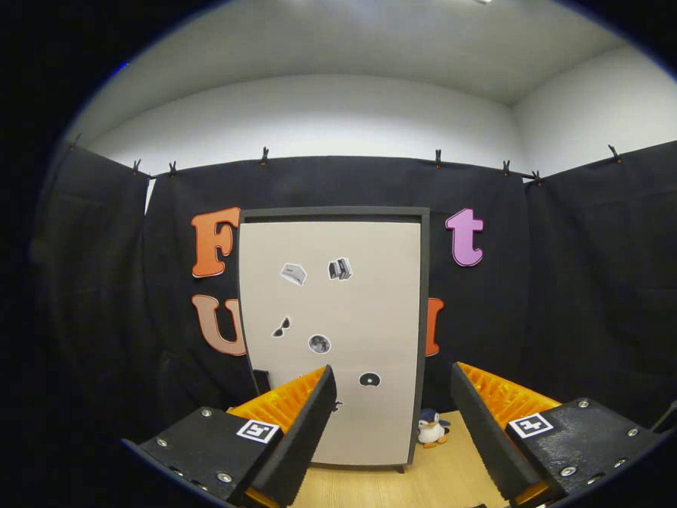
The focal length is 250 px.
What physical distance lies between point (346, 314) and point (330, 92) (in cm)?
142.9

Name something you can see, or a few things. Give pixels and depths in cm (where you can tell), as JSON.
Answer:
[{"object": "toy penguin", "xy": [431, 429], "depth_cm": 61.4}, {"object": "wood floor", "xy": [394, 491]}, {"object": "shoe cabinet", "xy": [333, 339], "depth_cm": 38.0}]

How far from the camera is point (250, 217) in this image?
0.412 meters

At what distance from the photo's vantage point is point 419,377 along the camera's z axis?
1.169ft

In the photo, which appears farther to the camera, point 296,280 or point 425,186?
point 425,186

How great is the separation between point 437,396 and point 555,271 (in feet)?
2.653

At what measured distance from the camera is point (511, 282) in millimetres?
862

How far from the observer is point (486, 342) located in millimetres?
852

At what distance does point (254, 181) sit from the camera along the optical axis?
0.917 meters

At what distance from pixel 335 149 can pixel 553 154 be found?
1.184 metres

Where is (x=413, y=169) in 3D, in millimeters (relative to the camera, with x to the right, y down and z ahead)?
(295, -405, 946)

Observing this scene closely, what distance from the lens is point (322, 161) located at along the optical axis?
37.49 inches

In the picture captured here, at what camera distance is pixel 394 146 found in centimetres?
113.1

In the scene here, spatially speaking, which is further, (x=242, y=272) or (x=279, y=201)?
(x=279, y=201)

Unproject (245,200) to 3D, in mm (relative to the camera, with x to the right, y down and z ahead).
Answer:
(-373, -237, 910)

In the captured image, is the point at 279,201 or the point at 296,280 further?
the point at 279,201

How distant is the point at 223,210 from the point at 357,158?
0.588m

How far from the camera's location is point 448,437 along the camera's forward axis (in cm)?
63.0
